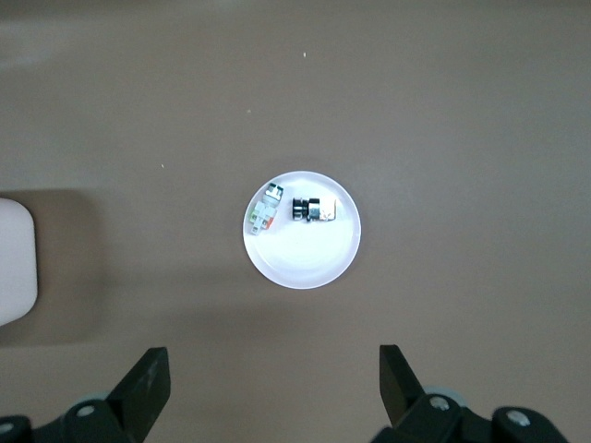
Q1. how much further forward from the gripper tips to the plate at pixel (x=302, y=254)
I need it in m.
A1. 0.41 metres

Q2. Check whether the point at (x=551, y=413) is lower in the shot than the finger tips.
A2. yes

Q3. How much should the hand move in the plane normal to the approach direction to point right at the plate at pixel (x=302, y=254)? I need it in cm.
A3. right by 2 centimetres and down by 4 centimetres

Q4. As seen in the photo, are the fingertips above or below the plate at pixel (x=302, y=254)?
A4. below

